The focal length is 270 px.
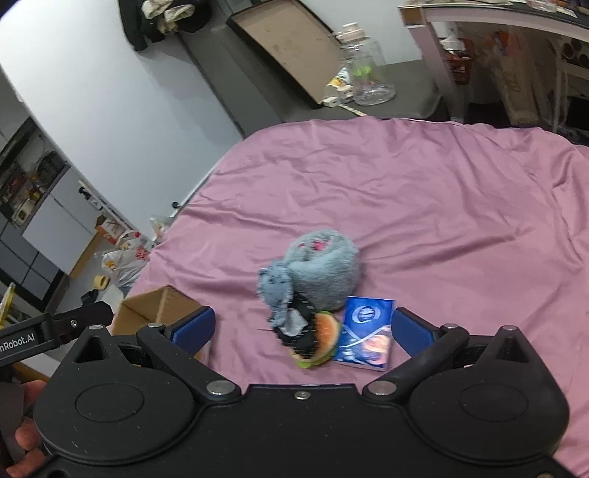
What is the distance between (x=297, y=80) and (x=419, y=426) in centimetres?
82.4

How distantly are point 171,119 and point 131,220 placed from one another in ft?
1.987

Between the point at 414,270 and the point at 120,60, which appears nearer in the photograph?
the point at 414,270

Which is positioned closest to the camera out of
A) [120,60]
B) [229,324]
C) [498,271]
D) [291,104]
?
[498,271]

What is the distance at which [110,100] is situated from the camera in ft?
3.307

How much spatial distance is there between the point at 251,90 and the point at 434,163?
4.166 feet

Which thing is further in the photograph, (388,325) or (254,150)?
(254,150)

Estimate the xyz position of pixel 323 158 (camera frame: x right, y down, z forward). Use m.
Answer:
(0.039, -0.157, 0.495)

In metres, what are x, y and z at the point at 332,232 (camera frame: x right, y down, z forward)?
(0.033, -0.011, 0.306)

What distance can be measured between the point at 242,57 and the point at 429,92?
0.520 metres

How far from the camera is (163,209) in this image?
1418 millimetres

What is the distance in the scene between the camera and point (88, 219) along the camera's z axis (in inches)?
75.85

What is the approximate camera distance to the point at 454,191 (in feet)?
1.049

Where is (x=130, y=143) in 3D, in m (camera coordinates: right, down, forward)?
(-0.901, -0.523, 1.174)

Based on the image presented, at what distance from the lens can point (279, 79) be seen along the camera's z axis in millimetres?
710

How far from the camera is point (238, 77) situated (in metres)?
1.253

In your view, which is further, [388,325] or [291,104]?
[291,104]

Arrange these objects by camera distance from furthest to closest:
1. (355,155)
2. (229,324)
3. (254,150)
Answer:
(254,150)
(355,155)
(229,324)

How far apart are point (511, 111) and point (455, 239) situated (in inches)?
22.71

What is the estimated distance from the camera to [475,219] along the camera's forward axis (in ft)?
0.935

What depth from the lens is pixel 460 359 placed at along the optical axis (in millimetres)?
76

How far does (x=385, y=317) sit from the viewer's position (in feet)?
0.826

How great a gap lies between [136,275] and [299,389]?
1613 mm
